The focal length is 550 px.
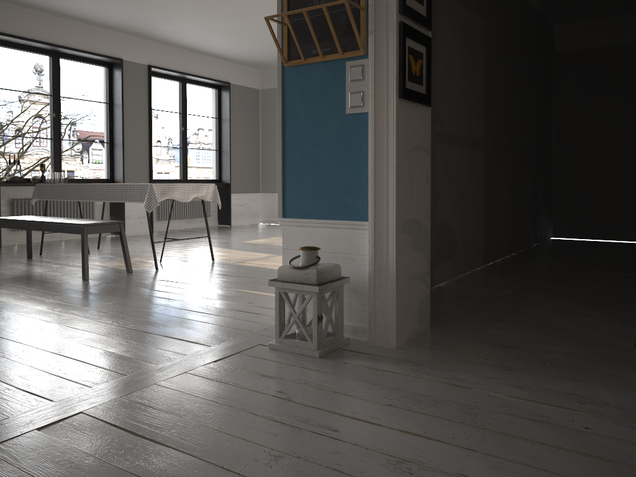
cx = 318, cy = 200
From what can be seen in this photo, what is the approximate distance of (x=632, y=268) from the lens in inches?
199

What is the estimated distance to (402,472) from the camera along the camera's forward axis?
1.49 metres

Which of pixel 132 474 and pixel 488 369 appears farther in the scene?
pixel 488 369

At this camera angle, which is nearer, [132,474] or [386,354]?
[132,474]

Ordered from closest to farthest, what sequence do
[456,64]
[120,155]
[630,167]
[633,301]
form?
1. [633,301]
2. [456,64]
3. [630,167]
4. [120,155]

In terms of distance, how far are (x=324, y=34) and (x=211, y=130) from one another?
168ft

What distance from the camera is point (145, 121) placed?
335 inches

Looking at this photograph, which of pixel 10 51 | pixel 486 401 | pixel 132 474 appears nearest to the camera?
pixel 132 474

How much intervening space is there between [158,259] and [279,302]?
11.2 feet

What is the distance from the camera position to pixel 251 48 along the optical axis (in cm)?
899

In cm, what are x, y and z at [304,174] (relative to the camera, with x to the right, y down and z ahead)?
(-7, -14, 290)

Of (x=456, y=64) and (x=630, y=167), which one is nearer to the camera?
(x=456, y=64)

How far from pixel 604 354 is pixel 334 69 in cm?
185

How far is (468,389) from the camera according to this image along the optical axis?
2.08m

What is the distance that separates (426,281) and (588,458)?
1.38m

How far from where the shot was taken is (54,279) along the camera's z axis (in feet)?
14.7

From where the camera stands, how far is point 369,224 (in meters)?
2.62

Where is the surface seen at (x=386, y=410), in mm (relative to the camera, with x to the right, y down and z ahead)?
(236, 719, 1889)

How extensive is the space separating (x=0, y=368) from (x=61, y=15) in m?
6.19

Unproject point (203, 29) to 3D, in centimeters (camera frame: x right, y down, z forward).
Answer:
(-165, -246, 790)

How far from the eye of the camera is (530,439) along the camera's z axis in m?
1.68

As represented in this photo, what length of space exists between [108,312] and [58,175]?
480 cm

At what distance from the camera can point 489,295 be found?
3.81m
